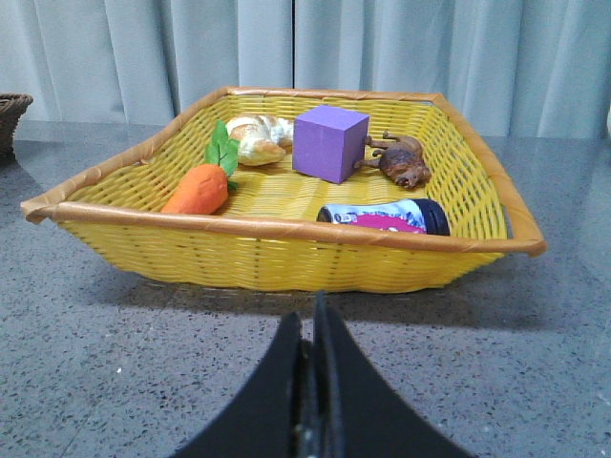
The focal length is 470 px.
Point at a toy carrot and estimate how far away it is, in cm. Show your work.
Position in the image: (202, 191)
Edges: (193, 168), (227, 189)
Apparent size = √((227 − 193)² + (189 − 168)²) = 40 px
Physical size ≈ 3.4 cm
Depth = focal length × physical size ÷ apparent size = 470 × 3.4 ÷ 40 = 40.0 cm
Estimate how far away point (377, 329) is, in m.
0.275
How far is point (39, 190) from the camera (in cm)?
49.5
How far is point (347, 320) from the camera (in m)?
0.283
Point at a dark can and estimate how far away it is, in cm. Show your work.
Position in the image: (408, 215)
Edges: (323, 207), (446, 218)
Apparent size = √((446 − 323)² + (218 − 207)²) = 123 px
Physical size ≈ 7.9 cm
Depth = focal length × physical size ÷ apparent size = 470 × 7.9 ÷ 123 = 30.2 cm
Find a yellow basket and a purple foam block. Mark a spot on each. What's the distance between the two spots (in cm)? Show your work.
Yellow basket: pixel (263, 242), depth ≈ 25.7 cm
Purple foam block: pixel (329, 134), depth ≈ 46.5 cm
Offset in the image plane ≈ 10.8 cm
Depth offset = 46.5 − 25.7 = 20.8 cm
Straight-line distance = √(offset in the image plane² + depth offset²) = √(10.8² + 20.8²) = 23.4 cm
